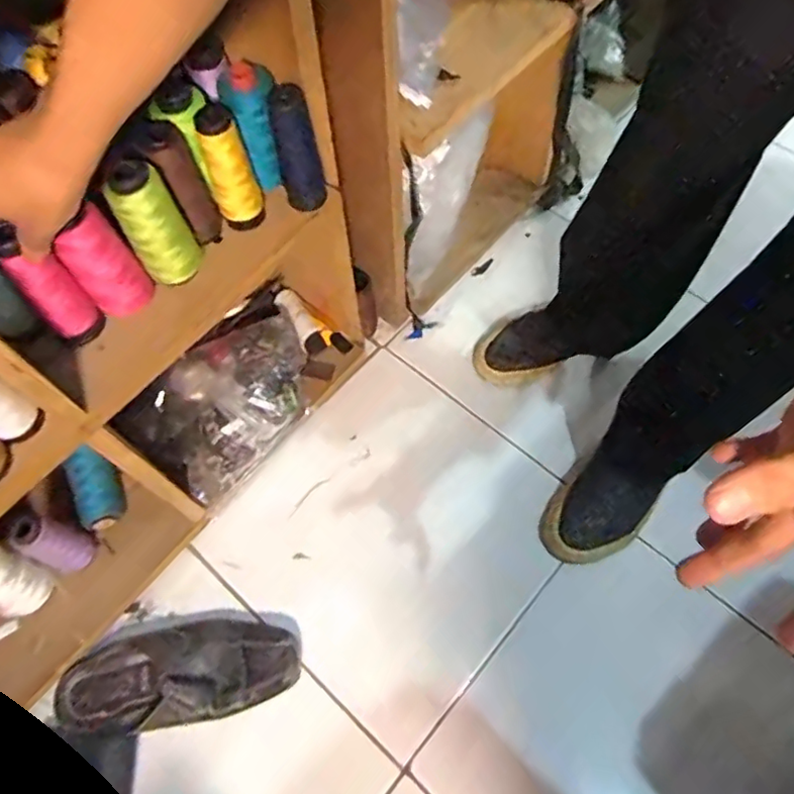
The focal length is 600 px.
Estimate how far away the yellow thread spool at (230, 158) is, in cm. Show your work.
Opposite edges: (205, 103), (254, 227)
Physical span ≈ 12.2 cm
Apparent span = √((254 - 205)² + (227 - 103)²) = 133 px
Distance = focal length × physical span / apparent span = 600 × 12.2 / 133 = 55.0 cm
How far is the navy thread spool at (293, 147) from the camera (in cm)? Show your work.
Opposite edges: (281, 83), (311, 212)
Physical span ≈ 12.2 cm
Apparent span = √((311 - 281)² + (212 - 83)²) = 132 px
Distance = focal length × physical span / apparent span = 600 × 12.2 / 132 = 55.5 cm
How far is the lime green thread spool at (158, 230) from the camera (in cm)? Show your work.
Opposite edges: (117, 162), (187, 282)
Physical span ≈ 11.8 cm
Apparent span = √((187 - 117)² + (282 - 162)²) = 139 px
Distance = focal length × physical span / apparent span = 600 × 11.8 / 139 = 50.9 cm
